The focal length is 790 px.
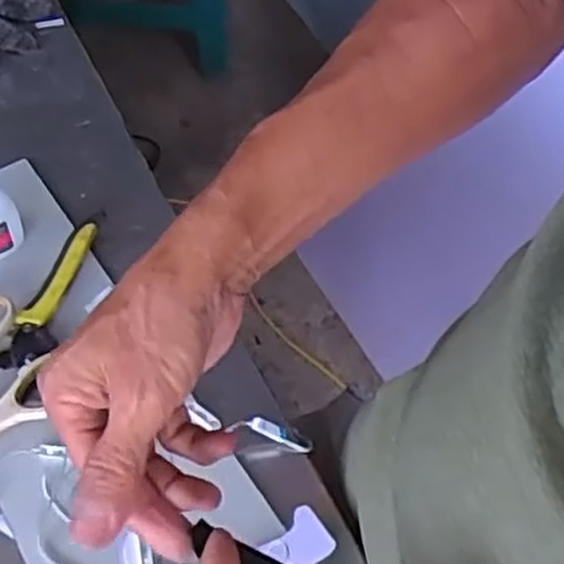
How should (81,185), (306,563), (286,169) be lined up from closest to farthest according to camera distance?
(286,169)
(306,563)
(81,185)

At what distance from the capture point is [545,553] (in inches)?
10.56

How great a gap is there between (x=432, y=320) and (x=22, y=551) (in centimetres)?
107.7

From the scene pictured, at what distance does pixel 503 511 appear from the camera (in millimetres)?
286

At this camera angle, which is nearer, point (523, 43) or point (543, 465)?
point (543, 465)

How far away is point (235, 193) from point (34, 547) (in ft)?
0.887

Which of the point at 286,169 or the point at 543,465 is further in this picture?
the point at 286,169

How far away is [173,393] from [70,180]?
0.350m

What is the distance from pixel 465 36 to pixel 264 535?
309 millimetres

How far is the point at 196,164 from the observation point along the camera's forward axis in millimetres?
1670

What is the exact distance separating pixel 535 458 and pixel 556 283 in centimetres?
7.3

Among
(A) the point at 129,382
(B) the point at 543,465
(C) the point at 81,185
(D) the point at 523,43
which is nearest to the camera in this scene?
(B) the point at 543,465

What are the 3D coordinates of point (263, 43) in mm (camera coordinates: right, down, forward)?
(-48, -608, 1968)

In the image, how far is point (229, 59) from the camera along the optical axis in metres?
1.933

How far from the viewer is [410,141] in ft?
1.294

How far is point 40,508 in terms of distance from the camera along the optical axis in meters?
0.486

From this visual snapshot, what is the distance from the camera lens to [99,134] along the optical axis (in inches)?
25.76

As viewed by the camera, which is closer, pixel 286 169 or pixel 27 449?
pixel 286 169

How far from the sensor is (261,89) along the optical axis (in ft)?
5.806

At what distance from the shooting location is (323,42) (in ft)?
6.555

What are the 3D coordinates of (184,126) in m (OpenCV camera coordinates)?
(-0.213, -0.339, 1.682)

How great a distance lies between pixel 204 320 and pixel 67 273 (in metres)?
0.258

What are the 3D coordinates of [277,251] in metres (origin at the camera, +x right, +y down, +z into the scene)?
(-0.002, -0.015, 0.368)
